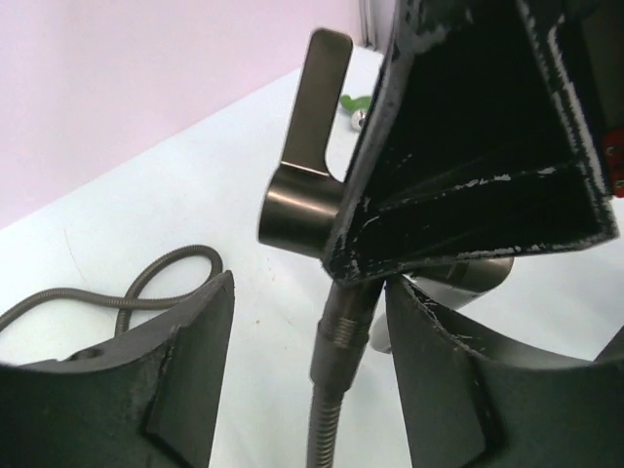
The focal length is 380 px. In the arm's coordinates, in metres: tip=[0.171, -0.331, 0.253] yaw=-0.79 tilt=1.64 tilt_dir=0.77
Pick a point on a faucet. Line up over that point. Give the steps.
Faucet: at (297, 206)
Spot straight below the gripper: (310, 282)
Error right in the picture ≈ 0.001 m
Error up in the picture ≈ 0.008 m
Picture right, in the arm's axes = (cos(yaw), sin(yaw)) = (cos(-0.79), sin(-0.79)) = (0.704, -0.710)
Picture up, in the arm's axes = (-sin(yaw), cos(yaw)) = (0.710, 0.704)
Move = error right × picture right + error up × picture up = 0.001 × (0.704, -0.710) + 0.008 × (0.710, 0.704) = (0.006, 0.005) m
Target = tip + move = (0.171, -0.331) + (0.006, 0.005) = (0.177, -0.326) m
Length of the move = √(0.006² + 0.005²) = 0.008 m
Lined up before moving (within 0.02 m)? 0.008 < 0.02, so yes
